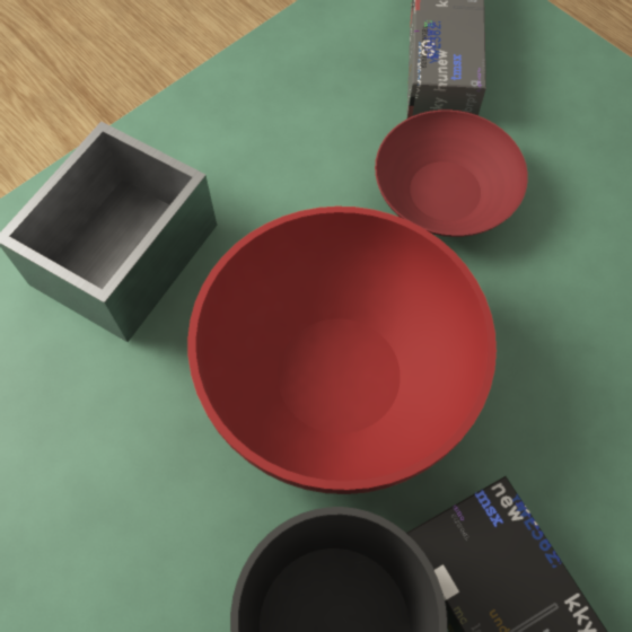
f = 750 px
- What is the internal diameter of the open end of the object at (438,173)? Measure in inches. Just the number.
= 4
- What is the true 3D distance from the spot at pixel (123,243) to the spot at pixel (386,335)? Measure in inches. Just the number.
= 7
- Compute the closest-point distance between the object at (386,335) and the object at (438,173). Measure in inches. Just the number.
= 1
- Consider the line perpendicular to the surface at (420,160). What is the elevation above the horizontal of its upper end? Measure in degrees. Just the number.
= 60
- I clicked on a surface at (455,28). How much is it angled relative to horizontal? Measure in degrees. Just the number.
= 0
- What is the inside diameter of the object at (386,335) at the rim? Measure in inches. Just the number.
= 6
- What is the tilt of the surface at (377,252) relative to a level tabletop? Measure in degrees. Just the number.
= 61
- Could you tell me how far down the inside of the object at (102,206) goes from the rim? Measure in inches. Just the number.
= 2
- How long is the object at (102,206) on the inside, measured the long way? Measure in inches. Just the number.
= 3
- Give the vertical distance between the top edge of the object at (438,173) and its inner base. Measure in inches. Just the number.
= 1
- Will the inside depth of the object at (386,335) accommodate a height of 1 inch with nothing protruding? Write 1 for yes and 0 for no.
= 1
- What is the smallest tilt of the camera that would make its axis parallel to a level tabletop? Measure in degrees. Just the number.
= 65
